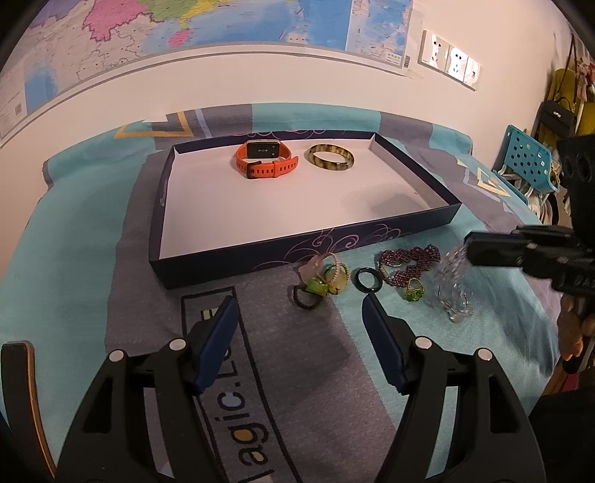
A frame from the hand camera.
Let me know the depth of the spot at pixel (160, 83). Measure in centimeters. Tell me briefly.
24.8 cm or so.
Which sits further from the lens, the grey printed mat at (298, 372) or the spot at pixel (472, 159)? Answer in a sentence.
The spot at pixel (472, 159) is further.
Depth estimate for the dark blue box at (260, 256), please. Measure in centimeters. Answer in a sentence.
It's roughly 15.0 cm from the lens.
Tell me how far into the scene the spot at pixel (287, 392) sits, measured from the camera. Measure in centimeters. Answer in a sentence.
The depth is 10.7 cm.
Checking: how far is the spot at pixel (450, 178) from my camera right now (centimeters)? Tell me briefly.
Maybe 31.2 cm.
What's the distance from my viewpoint to the spot at pixel (133, 284) (centimeters)? Tell me briefly.
Roughly 13.8 cm.
Need depth of the spot at pixel (200, 223) from the camera. Measure in centimeters. Tell me briefly.
Maybe 18.6 cm.
How far are the dark blue box at (260, 256) and the spot at pixel (133, 284) from each other (centimeters)? Tell me briefly.
About 10.3 cm.
